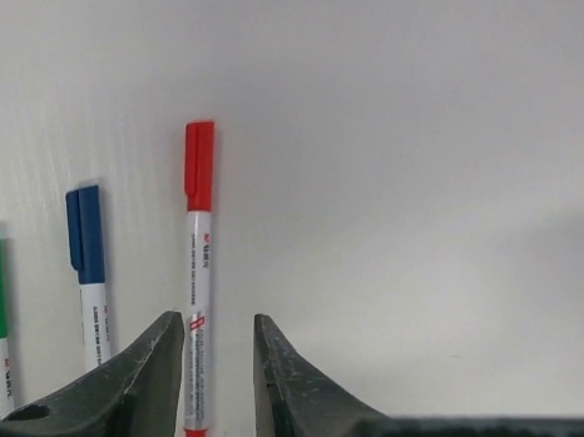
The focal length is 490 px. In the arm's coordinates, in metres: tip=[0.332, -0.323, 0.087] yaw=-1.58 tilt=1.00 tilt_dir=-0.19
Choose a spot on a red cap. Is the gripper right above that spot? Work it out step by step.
Red cap: pixel (198, 153)
Going straight down, the gripper lands at: (201, 324)
Gap right in the image: about -0.004 m
Gap up in the image: about 0.074 m
Image right, in the arm's axes = (cos(yaw), sin(yaw)) = (cos(-1.58), sin(-1.58)) = (-0.009, -1.000)
Image up, in the arm's axes = (-sin(yaw), cos(yaw)) = (1.000, -0.009)
Move = gap right * image right + gap up * image up = -0.004 * (-0.009, -1.000) + 0.074 * (1.000, -0.009) = (0.074, 0.003) m
Goal = tip + move = (0.332, -0.323) + (0.074, 0.003) = (0.406, -0.320) m
Length of the move = sqrt(0.074^2 + 0.003^2) = 0.074 m
Lined up (within 0.02 m)? 0.074 >= 0.02, so no
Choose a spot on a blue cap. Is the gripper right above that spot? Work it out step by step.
Blue cap: pixel (84, 226)
Going straight down, the gripper lands at: (201, 324)
Gap right in the image: about -0.049 m
Gap up in the image: about 0.040 m
Image right, in the arm's axes = (cos(yaw), sin(yaw)) = (cos(-1.58), sin(-1.58)) = (-0.009, -1.000)
Image up, in the arm's axes = (-sin(yaw), cos(yaw)) = (1.000, -0.009)
Move = gap right * image right + gap up * image up = -0.049 * (-0.009, -1.000) + 0.040 * (1.000, -0.009) = (0.040, 0.049) m
Goal = tip + move = (0.332, -0.323) + (0.040, 0.049) = (0.372, -0.274) m
Length of the move = sqrt(0.040^2 + 0.049^2) = 0.063 m
Lined up (within 0.02 m)? 0.063 >= 0.02, so no
